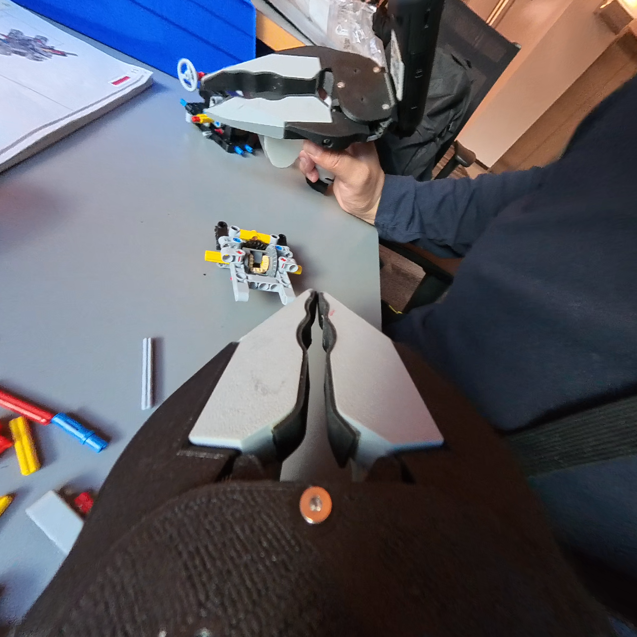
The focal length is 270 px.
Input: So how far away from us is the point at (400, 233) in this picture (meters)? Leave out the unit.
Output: 0.345
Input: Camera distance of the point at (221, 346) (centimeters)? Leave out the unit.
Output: 17.0
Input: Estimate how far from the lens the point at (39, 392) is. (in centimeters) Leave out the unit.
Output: 12.0
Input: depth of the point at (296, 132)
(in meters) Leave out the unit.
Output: 0.221
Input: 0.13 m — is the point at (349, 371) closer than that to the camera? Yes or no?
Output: Yes
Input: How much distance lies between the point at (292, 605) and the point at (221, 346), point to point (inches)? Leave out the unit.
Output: 5.7
